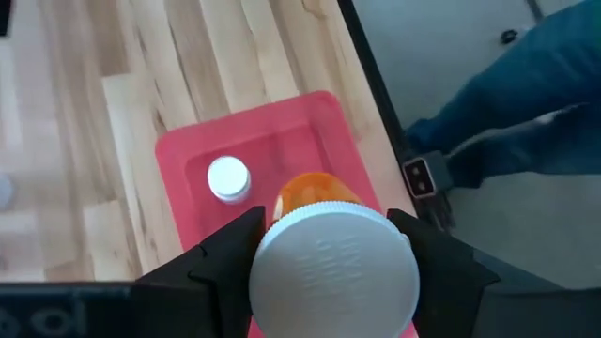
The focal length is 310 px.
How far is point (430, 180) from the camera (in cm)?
32.9
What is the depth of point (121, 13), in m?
0.372
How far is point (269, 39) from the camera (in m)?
0.396
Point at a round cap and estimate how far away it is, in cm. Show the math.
Position in the image: (334, 285)
Endpoints: (252, 269), (417, 269)
Span in pixels = 417 - 252 = 165 px
Physical span ≈ 4.3 cm
Distance = focal length · physical span / span in pixels = 310 · 4.3 / 165 = 8.1 cm
